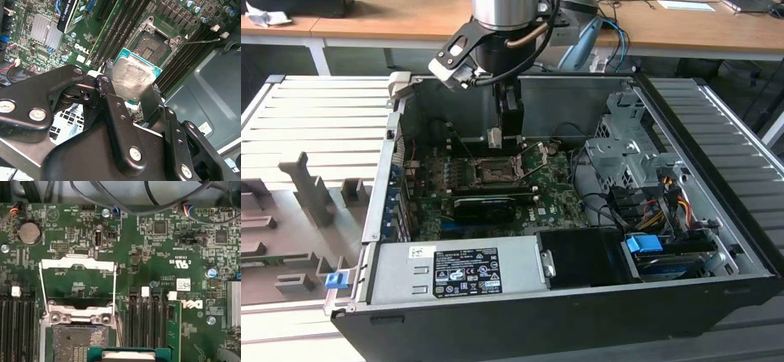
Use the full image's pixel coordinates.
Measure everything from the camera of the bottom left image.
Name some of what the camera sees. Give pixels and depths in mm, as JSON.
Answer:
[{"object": "cpu cover", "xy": [77, 264], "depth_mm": 276}]

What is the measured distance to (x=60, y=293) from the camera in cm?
27.5

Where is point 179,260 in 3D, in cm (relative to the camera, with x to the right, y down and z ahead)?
(5.5, -1.0, 27.9)

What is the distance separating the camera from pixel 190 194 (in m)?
0.270

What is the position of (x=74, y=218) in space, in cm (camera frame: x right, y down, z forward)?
(-4.4, -5.0, 27.9)

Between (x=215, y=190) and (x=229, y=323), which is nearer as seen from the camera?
(x=229, y=323)

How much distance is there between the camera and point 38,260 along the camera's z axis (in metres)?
0.276

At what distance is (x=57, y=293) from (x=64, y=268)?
2.5cm

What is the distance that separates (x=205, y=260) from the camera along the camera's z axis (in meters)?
0.280

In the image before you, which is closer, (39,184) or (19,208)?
(19,208)

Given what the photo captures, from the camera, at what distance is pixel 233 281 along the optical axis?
0.270m

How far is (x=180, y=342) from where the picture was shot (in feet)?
0.880

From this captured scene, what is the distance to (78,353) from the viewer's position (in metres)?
0.270

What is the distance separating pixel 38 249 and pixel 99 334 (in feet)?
0.321

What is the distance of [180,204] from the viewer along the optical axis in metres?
0.280

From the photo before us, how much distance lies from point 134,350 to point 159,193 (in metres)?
0.182

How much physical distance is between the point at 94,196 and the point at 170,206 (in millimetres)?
76
